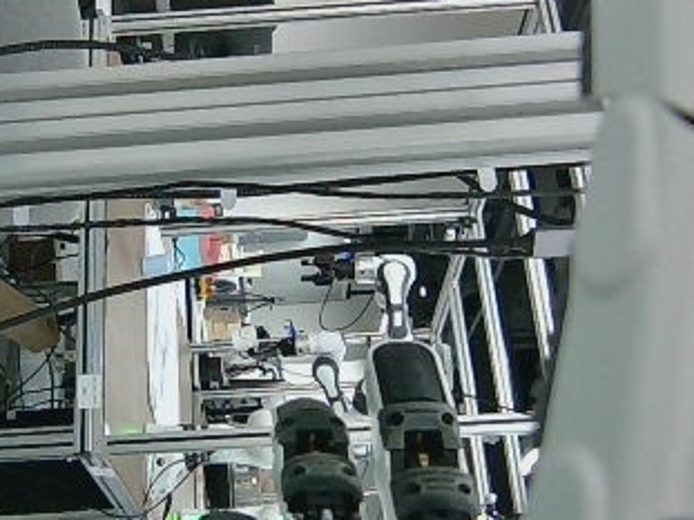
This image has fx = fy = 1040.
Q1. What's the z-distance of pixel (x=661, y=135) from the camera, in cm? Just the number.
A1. 7.7

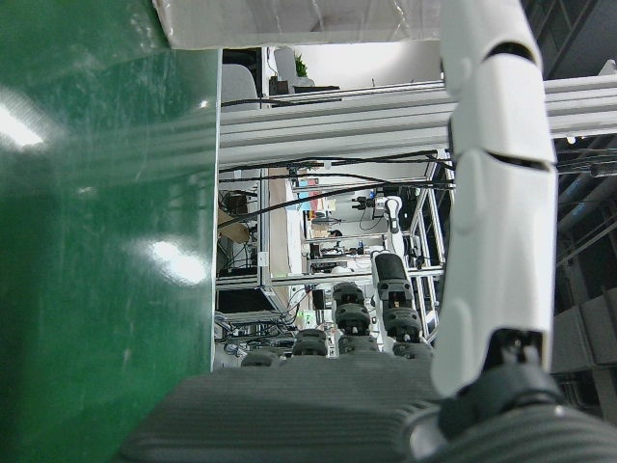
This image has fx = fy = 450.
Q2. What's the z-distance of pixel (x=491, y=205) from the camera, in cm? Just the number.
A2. 7.0

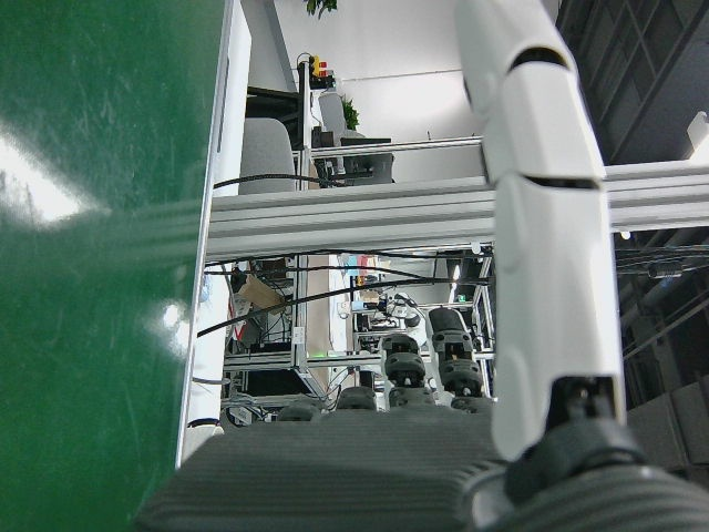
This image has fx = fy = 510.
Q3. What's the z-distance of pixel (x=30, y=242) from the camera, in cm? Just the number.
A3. 17.9

